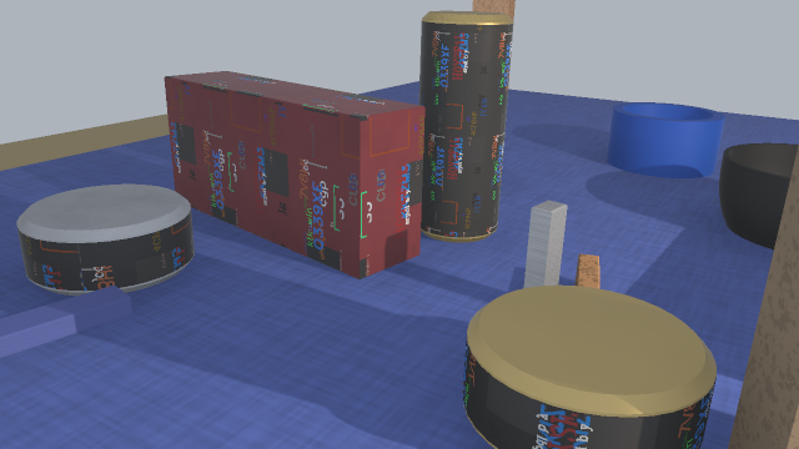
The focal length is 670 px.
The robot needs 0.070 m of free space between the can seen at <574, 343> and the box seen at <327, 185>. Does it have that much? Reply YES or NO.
YES
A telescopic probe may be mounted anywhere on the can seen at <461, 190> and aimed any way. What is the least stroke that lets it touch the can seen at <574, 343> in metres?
0.128 m
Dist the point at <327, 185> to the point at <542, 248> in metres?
0.118 m
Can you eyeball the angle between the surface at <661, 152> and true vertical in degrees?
0 degrees
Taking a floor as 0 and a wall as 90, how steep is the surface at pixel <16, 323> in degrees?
1 degree
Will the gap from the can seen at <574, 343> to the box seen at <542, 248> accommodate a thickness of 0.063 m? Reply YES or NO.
NO
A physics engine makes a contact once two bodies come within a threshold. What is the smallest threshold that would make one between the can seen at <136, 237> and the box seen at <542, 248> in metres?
0.178 m
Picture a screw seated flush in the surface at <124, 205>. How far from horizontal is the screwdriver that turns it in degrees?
90 degrees
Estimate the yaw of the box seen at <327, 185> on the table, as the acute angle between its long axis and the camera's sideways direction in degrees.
43 degrees
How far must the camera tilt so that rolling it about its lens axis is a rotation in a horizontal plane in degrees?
70 degrees
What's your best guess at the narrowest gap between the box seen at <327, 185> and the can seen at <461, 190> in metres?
0.023 m
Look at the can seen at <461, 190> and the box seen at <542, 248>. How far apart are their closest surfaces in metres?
0.079 m
